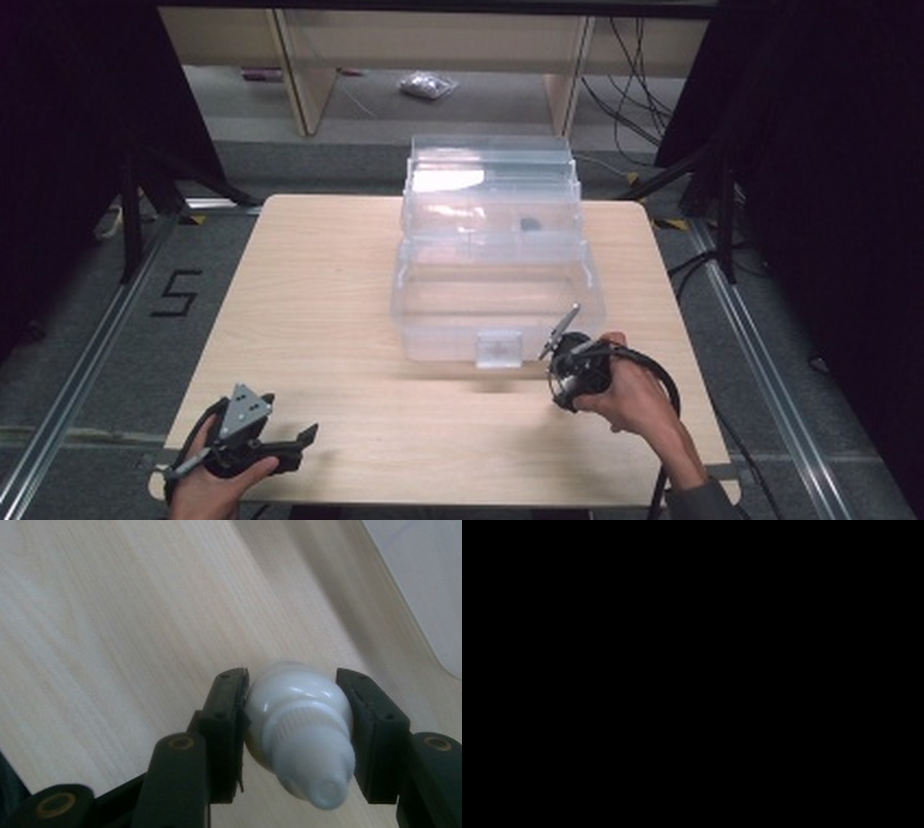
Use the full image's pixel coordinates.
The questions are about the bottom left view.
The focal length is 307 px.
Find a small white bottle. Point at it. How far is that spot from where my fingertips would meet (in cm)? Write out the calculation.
Where the fingertips would meet: at (285, 689), depth ≈ 11.2 cm
Small white bottle: at (302, 731), depth ≈ 7.1 cm
Forward = object depth - fingertip depth = 7.1 - 11.2 = -4.1 cm
Right of the fingertips ≈ 0.1 cm
Down from the fingertips ≈ 0.7 cm
Distance = sqrt(forward^2 + right^2 + down^2) = sqrt((-4.1)^2 + 0.1^2 + 0.7^2) = 4.2 cm
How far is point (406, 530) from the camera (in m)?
0.154
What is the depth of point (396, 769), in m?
0.075
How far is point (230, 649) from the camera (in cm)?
15.3
